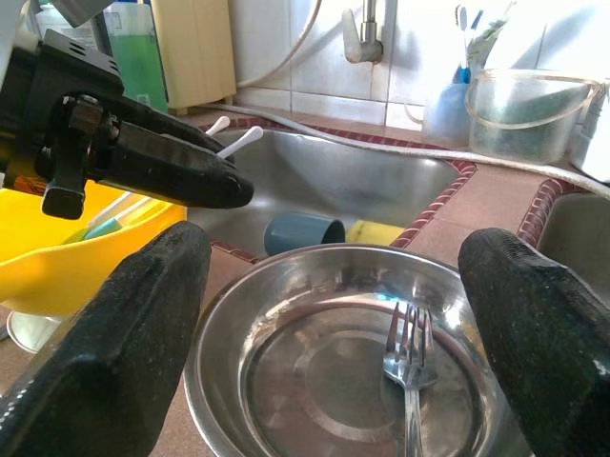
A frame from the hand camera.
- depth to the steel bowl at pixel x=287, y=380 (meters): 0.175
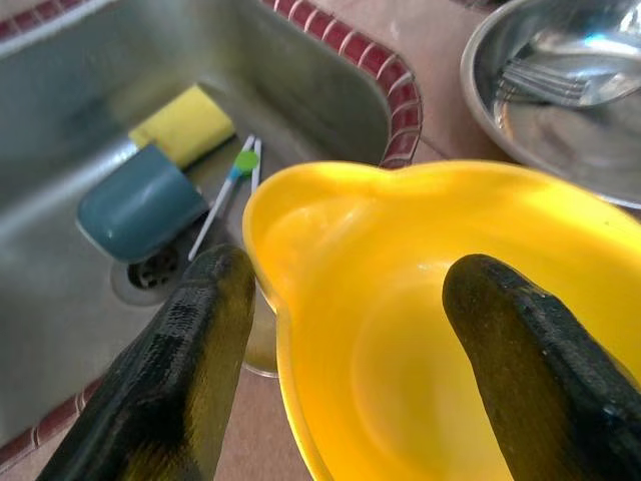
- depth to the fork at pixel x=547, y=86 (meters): 0.206
